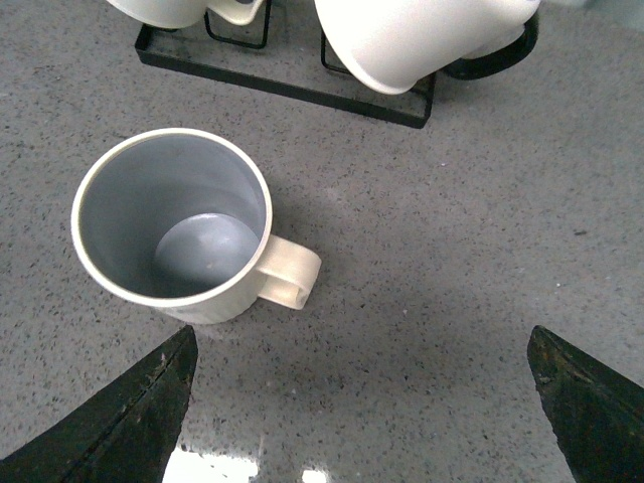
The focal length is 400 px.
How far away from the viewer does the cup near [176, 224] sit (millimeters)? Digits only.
267
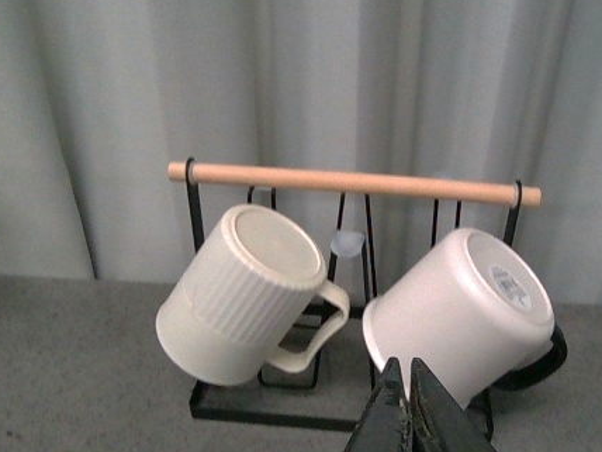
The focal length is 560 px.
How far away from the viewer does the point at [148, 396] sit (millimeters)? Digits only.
448
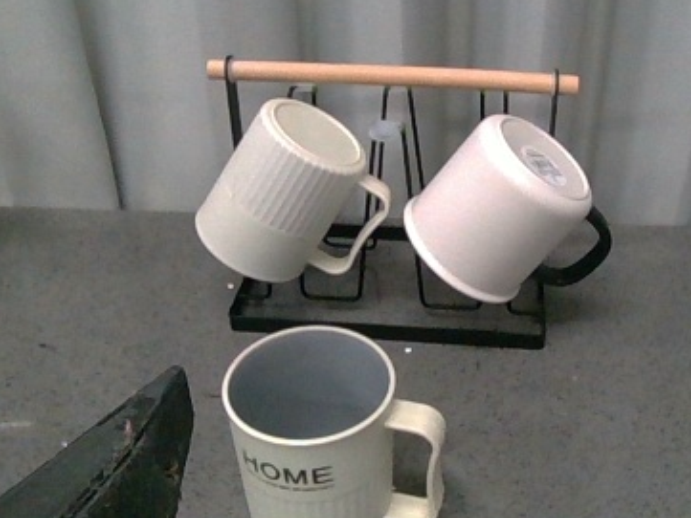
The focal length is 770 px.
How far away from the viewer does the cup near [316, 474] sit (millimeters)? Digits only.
357
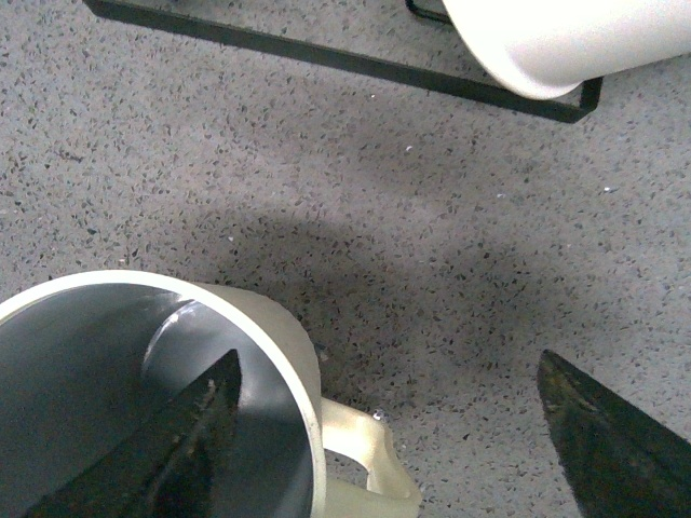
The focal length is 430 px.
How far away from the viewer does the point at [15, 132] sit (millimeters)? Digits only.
182
